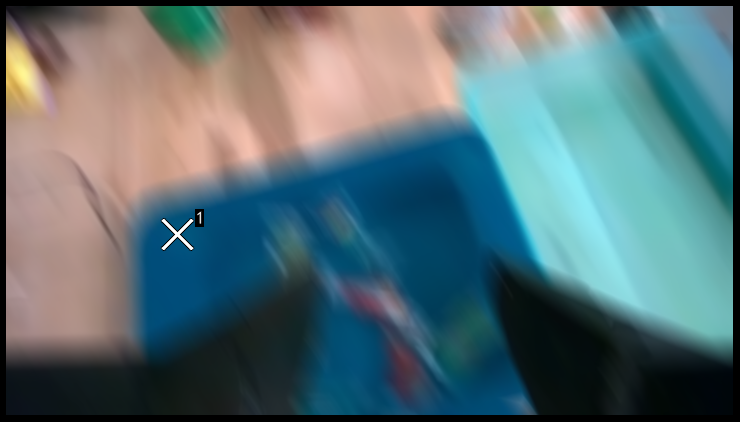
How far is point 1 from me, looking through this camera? 11.4 in
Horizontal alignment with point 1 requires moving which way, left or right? left
